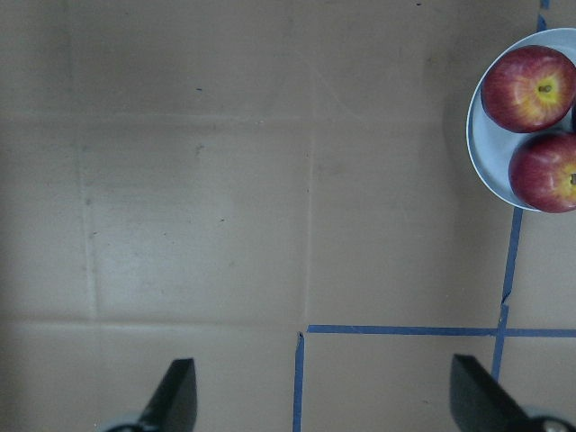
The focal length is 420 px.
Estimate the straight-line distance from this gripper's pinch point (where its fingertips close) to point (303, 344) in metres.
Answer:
0.35

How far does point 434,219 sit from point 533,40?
203 mm

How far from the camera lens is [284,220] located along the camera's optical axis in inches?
18.29

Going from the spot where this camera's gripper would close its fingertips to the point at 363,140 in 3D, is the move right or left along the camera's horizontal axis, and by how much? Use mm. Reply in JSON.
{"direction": "right", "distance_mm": 64}

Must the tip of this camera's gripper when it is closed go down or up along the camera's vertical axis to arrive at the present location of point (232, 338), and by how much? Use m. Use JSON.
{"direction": "down", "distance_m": 0.089}

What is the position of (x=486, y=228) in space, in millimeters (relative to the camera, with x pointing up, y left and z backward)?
(-17, -216, -466)

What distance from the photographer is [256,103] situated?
43.9 cm

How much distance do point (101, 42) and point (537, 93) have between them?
0.42 metres

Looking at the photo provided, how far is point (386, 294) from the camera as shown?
0.48 metres

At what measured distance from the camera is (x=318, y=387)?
505mm

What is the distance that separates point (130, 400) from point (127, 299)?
0.13 m

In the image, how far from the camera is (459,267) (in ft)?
1.56

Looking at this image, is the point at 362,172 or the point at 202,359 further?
the point at 202,359

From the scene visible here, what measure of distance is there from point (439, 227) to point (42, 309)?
18.42 inches

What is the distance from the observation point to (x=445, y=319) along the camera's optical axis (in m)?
0.49

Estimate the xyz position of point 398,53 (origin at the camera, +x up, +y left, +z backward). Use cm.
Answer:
(16.5, -10.8, -42.9)

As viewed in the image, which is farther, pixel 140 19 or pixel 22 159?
pixel 22 159

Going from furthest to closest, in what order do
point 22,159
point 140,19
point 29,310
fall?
point 29,310, point 22,159, point 140,19

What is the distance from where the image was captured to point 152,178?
455mm

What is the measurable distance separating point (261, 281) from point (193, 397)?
13.25 inches

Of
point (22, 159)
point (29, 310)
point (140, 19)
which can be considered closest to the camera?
point (140, 19)

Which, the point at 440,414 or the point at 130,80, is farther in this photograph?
the point at 440,414

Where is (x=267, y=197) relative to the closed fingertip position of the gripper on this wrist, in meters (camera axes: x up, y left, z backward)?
(0.077, 0.039, -0.300)

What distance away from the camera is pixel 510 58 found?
377mm

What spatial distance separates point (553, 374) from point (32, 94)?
0.68m

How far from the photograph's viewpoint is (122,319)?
48.8 centimetres

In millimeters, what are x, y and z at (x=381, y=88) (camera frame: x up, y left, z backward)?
(131, -92, -436)
